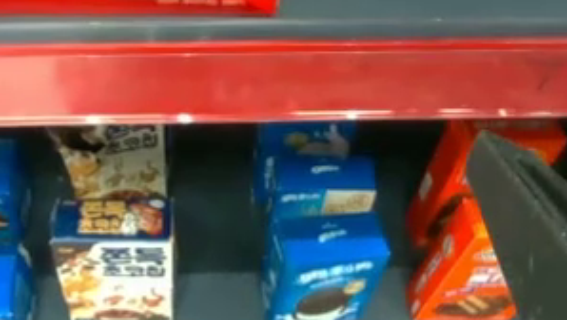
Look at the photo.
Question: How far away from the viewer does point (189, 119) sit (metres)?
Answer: 0.334

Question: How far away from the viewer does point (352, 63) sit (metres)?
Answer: 0.328

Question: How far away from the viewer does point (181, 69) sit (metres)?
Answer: 0.317

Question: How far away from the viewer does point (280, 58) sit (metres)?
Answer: 0.321

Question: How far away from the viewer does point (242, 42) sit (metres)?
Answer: 0.316

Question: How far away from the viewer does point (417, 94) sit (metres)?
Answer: 0.341

